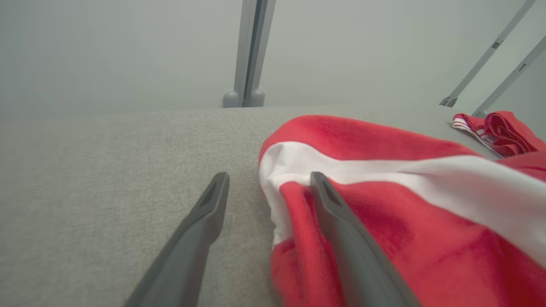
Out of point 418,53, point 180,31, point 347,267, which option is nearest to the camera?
point 347,267

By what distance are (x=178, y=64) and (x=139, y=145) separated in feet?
1.092

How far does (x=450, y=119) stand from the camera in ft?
1.238

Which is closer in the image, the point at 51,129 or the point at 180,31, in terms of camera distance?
the point at 51,129

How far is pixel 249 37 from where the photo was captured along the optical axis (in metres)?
0.452

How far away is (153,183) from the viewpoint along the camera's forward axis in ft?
0.464

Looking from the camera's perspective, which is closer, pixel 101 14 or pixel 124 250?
pixel 124 250

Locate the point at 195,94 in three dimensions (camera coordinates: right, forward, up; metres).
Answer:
(-0.180, 0.486, 0.160)

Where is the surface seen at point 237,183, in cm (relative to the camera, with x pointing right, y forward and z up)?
(-2.6, 15.6, -1.5)

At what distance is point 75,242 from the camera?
0.343 feet

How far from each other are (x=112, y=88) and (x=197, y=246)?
48.2 centimetres

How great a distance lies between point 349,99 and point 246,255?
0.706m

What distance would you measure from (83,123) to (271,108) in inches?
7.29

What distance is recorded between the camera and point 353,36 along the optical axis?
21.34 inches

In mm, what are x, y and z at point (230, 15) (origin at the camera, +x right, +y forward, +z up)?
(-82, 402, 288)

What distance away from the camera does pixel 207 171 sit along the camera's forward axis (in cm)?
15.9

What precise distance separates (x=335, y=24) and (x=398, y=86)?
0.391 meters

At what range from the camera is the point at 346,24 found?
51.1cm

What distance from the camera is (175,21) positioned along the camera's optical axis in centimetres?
37.2

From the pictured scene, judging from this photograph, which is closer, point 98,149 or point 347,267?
point 347,267

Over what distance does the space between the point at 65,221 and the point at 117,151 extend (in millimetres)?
62

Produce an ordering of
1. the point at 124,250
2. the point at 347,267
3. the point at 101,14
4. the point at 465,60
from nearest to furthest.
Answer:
the point at 347,267
the point at 124,250
the point at 101,14
the point at 465,60

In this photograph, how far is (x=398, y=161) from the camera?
0.150 metres
